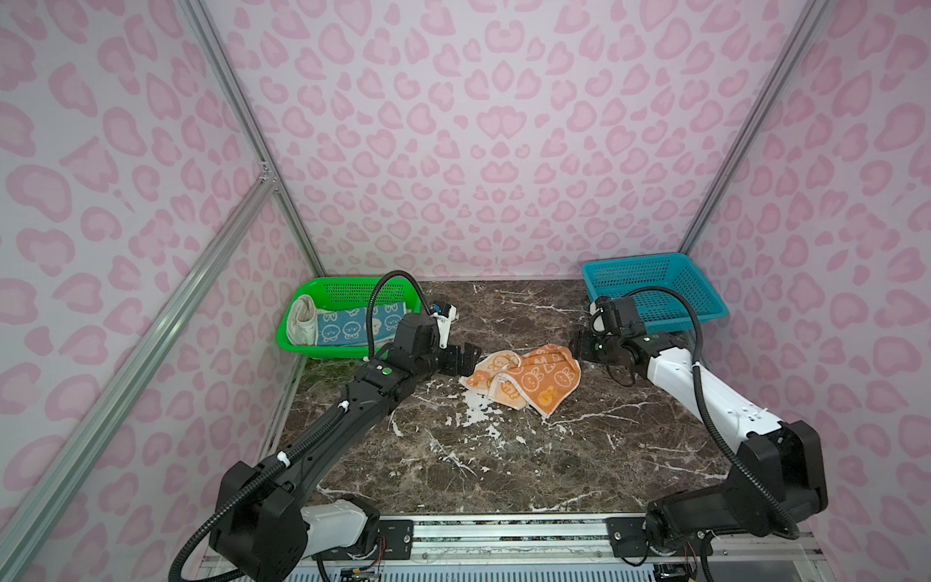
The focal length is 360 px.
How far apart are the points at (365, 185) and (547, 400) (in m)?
0.764
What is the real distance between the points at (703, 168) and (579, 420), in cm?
74.4
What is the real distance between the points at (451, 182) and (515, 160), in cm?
18.4
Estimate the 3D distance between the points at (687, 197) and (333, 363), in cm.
111.4
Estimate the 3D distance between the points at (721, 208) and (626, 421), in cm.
65.2
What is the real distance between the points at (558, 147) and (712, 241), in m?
0.544
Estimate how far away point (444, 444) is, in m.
0.878
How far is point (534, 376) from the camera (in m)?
0.951
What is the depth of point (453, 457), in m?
0.860
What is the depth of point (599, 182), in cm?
100.8
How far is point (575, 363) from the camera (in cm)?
98.3
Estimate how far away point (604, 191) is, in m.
1.022
